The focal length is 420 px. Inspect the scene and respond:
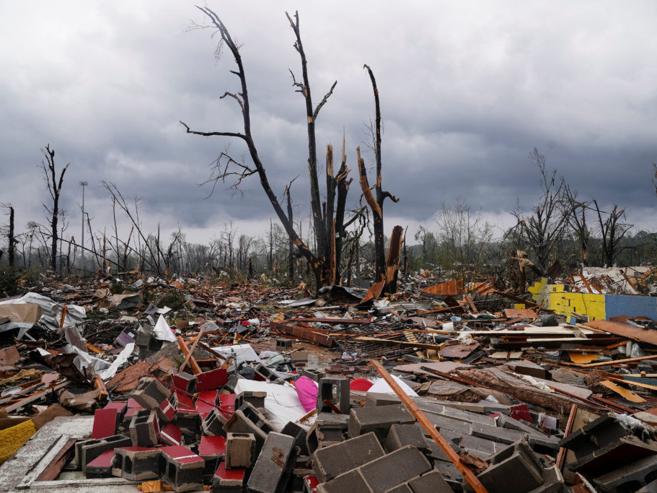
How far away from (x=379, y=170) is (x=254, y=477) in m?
14.8

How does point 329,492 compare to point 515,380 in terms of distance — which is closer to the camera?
point 329,492

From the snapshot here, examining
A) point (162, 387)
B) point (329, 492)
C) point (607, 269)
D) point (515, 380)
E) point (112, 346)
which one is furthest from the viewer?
point (607, 269)

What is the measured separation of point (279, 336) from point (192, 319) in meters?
2.56

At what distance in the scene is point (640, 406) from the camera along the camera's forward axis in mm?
4872

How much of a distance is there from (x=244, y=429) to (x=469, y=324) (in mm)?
7435

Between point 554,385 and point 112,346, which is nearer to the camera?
point 554,385

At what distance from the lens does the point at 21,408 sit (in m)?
4.61

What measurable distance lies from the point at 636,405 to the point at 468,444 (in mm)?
2988

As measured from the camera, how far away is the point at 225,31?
1519 cm

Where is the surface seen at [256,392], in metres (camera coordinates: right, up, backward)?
(-0.68, -1.38, -3.92)

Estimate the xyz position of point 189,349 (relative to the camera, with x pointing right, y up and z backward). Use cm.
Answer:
(-207, -153, -617)

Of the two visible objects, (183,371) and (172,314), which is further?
(172,314)

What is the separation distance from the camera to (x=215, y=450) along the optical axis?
3407mm

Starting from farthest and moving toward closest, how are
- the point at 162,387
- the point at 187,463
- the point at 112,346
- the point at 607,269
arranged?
the point at 607,269, the point at 112,346, the point at 162,387, the point at 187,463

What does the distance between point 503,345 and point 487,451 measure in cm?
449

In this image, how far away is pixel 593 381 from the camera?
5488 mm

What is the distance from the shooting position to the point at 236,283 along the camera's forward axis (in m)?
18.8

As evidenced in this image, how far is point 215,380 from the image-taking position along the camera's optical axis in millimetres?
4712

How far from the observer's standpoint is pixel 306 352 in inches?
298

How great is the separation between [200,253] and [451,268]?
1479 inches

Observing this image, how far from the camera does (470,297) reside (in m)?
12.3

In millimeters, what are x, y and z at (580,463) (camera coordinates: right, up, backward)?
(1809, -1557, -3000)
